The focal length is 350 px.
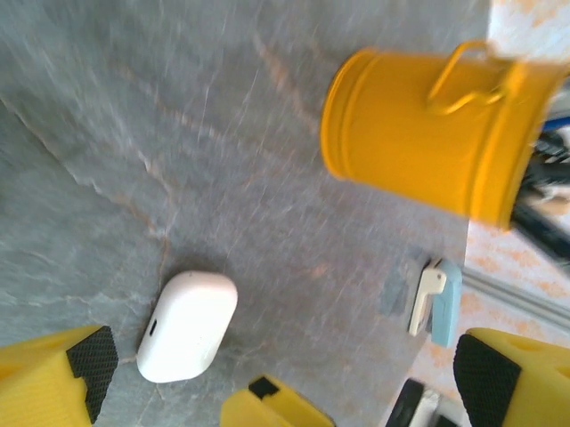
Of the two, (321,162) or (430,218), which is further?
(430,218)

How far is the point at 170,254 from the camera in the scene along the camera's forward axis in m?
0.174

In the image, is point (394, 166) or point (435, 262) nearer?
point (394, 166)

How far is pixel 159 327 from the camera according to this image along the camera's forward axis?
0.541 feet

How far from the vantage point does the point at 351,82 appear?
0.212 metres

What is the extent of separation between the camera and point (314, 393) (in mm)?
378

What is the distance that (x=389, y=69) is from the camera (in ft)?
0.662

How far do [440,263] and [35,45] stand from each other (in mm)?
537

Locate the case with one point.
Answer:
(188, 325)

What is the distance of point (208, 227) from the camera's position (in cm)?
18.7

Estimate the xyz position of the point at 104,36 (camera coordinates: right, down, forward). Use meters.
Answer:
(-0.061, -0.062, 0.121)

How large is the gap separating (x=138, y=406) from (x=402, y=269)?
354mm

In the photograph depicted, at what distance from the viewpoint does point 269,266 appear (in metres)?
0.238

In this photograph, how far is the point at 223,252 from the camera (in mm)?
201

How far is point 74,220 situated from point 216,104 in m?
0.079

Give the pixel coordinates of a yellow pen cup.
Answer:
(419, 133)

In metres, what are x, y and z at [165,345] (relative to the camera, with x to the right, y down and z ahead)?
(-0.055, 0.063, 0.166)

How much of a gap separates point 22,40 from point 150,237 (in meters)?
0.087

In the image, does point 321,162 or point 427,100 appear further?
point 321,162
